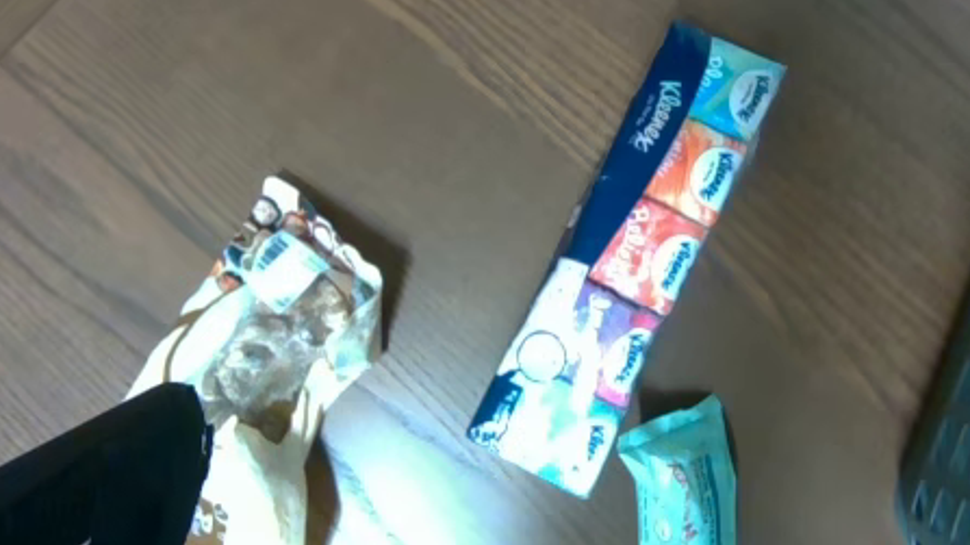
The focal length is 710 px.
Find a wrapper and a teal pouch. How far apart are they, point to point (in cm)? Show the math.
Wrapper: pixel (272, 341), depth ≈ 41.2 cm
Teal pouch: pixel (671, 450), depth ≈ 38.7 cm
Offset in the image plane ≈ 23.5 cm
Depth offset = 41.2 − 38.7 = 2.5 cm
Distance = √(offset in the image plane² + depth offset²) = √(23.5² + 2.5²) = 23.6 cm
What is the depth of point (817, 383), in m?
0.437
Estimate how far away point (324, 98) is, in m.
0.470
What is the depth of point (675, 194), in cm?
39.8
